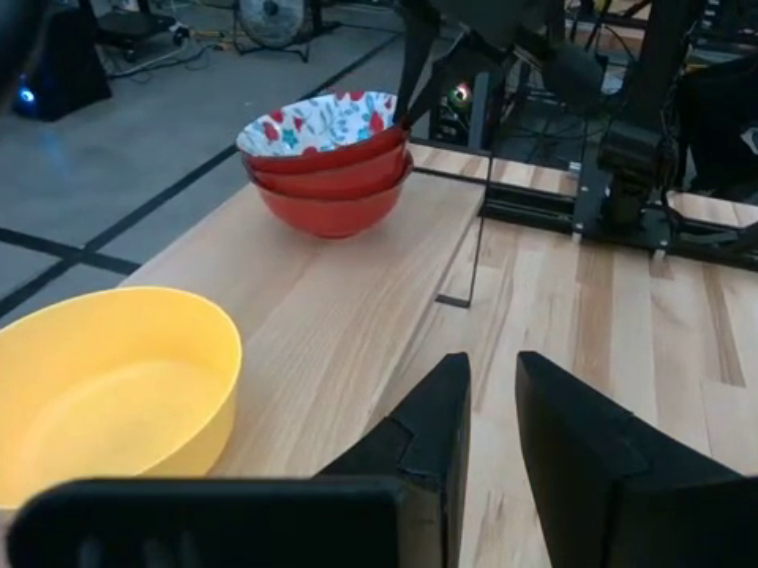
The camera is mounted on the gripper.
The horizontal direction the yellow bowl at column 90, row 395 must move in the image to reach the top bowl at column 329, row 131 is right.
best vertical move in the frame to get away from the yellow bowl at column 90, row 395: up
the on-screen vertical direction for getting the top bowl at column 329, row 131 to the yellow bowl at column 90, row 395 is down
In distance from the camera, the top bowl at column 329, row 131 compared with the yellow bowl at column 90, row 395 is farther.
